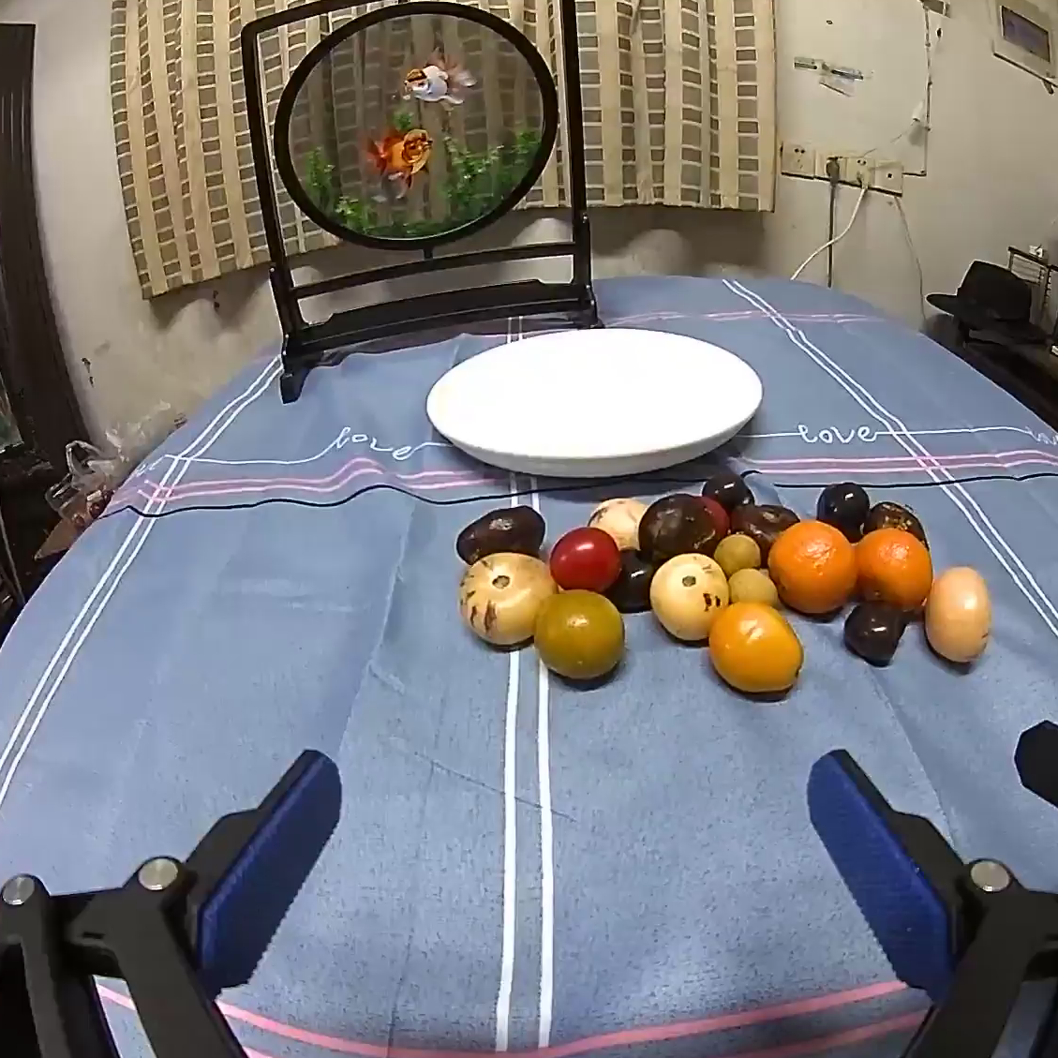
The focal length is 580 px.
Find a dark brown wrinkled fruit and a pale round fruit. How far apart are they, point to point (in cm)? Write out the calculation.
Dark brown wrinkled fruit: pixel (678, 525), depth: about 27.6 cm
Pale round fruit: pixel (501, 592), depth: about 26.3 cm
Offset across the image: about 9.0 cm
Depth offset = 27.6 - 26.3 = 1.3 cm
Straight-line distance = sqrt(offset across the image^2 + depth offset^2) = sqrt(9.0^2 + 1.3^2) = 9.1 cm
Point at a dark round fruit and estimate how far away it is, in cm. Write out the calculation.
Position in the image: (512, 529)
Opposite edges: (456, 540), (544, 528)
Size in the image = sqrt((544 - 456)^2 + (540 - 528)^2) = 89 px
Actual size: about 4.6 cm
Distance from the camera = focal length * actual size / size in the image = 580 * 4.6 / 89 = 30.0 cm
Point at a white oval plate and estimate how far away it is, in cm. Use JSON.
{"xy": [584, 402], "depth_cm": 45.9}
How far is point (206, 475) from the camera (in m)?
0.403
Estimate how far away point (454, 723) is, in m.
0.235
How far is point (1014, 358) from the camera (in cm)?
96.3
